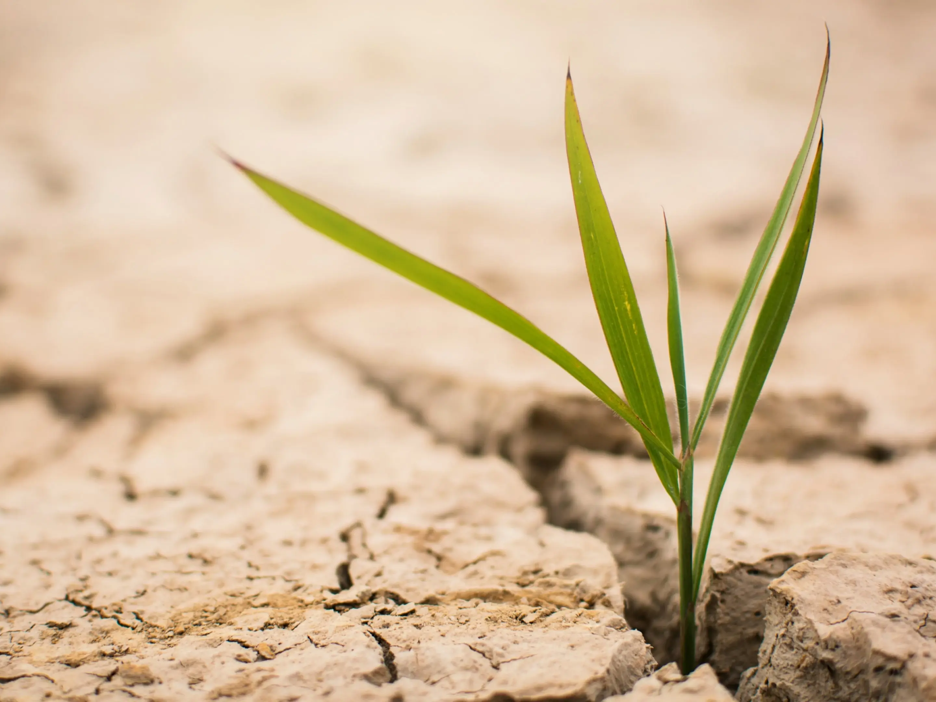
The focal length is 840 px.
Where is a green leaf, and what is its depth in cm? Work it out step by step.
Position in the image: (762, 347)
Edges: (695, 572), (822, 130)
Size in pixels = sqrt((822 - 695)^2 + (572 - 130)^2) = 460 px
Actual size ≈ 8.5 cm
Distance = focal length * actual size / size in pixels = 840 * 8.5 / 460 = 15.5 cm
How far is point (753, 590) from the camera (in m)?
0.18
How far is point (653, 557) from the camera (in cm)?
20.9
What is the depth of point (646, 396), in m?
0.16
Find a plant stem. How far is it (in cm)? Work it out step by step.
Position in the image: (686, 568)
Edges: (686, 456), (686, 673)
Size in pixels = 673 - 456 = 217 px
Actual size ≈ 4.3 cm
Distance = focal length * actual size / size in pixels = 840 * 4.3 / 217 = 16.6 cm
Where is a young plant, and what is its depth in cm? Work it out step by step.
Position in the image: (633, 331)
Edges: (234, 161), (753, 401)
Size in pixels = sqrt((753 - 234)^2 + (401 - 161)^2) = 572 px
Actual size ≈ 10.5 cm
Distance = focal length * actual size / size in pixels = 840 * 10.5 / 572 = 15.4 cm
